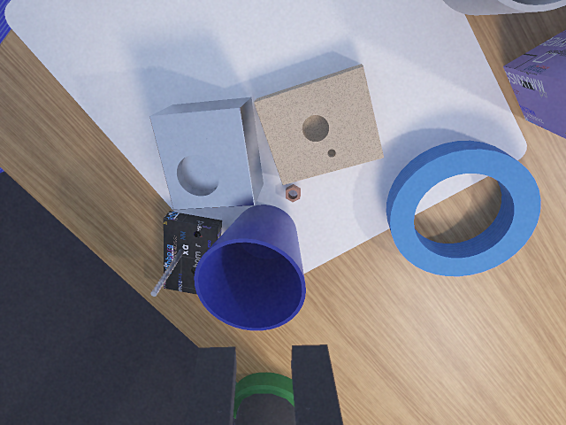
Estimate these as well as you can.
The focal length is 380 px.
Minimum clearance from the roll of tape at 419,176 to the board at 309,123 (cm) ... 2.4
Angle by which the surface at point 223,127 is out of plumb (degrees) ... 90
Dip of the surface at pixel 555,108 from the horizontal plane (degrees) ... 90
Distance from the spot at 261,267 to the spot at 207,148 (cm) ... 13.0
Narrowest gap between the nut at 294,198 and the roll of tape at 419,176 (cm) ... 7.5
